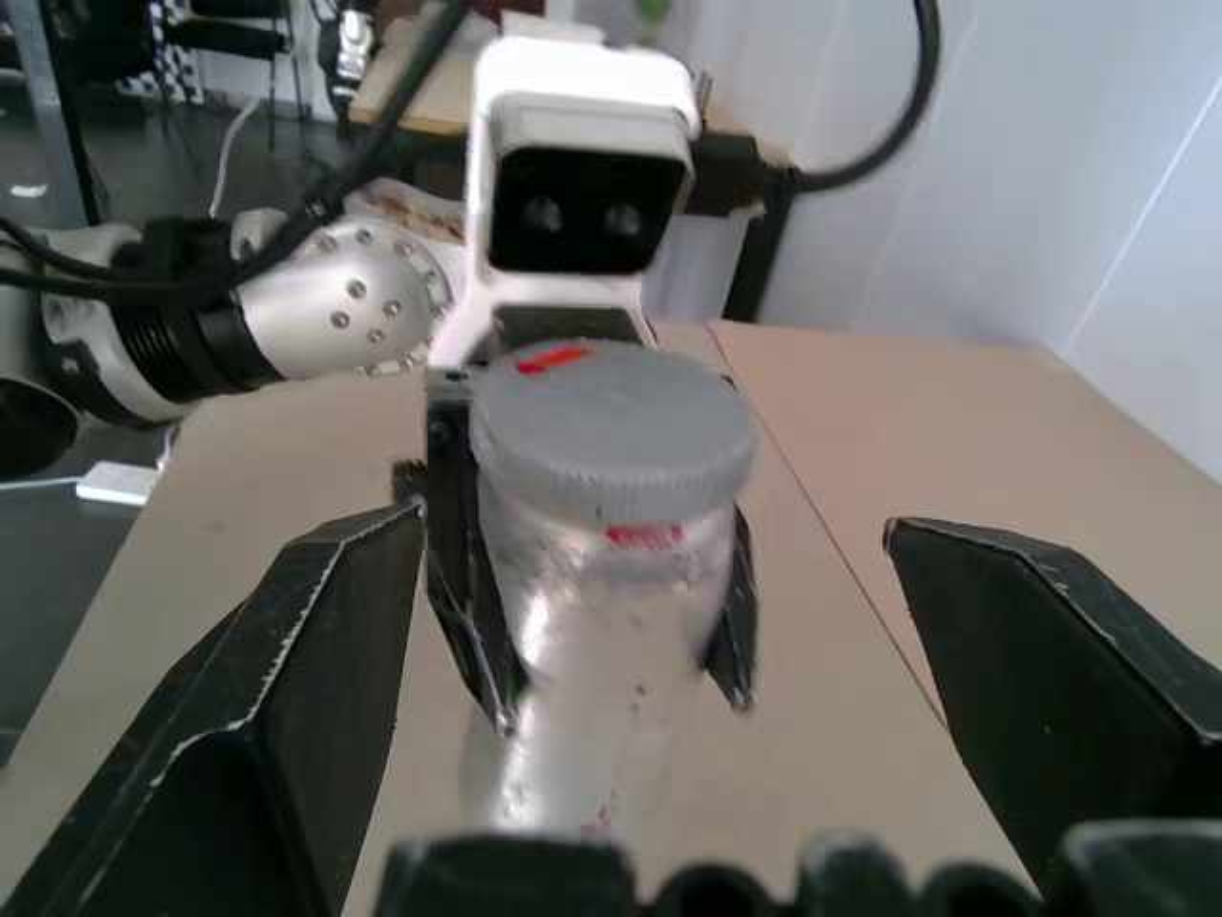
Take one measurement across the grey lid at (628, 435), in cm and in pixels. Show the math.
Real span: about 4.4 cm
Endpoints: (474, 398), (748, 464)
Span in the image = sqrt((748 - 474)^2 + (464 - 398)^2) = 282 px
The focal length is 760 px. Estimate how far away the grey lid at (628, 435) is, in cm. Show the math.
Depth = focal length * real span / span in the image = 760 * 4.4 / 282 = 11.9 cm
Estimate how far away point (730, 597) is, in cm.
13.2
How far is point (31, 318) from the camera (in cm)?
23.5
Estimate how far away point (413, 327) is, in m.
0.243
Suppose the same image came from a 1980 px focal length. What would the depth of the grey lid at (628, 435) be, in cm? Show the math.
Depth = focal length * real span / span in the image = 1980 * 4.4 / 282 = 30.9 cm
